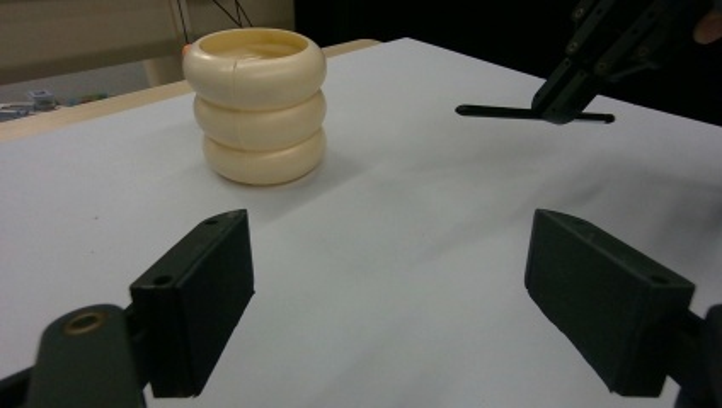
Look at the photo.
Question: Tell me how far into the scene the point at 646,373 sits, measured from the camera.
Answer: 0.070 m

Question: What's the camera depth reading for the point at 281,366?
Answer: 0.184 m

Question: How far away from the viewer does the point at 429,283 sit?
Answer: 0.232 m

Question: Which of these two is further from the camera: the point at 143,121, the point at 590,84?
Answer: the point at 143,121

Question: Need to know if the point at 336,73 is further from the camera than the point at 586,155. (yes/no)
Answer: yes

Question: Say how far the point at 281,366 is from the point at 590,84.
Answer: 0.254 m

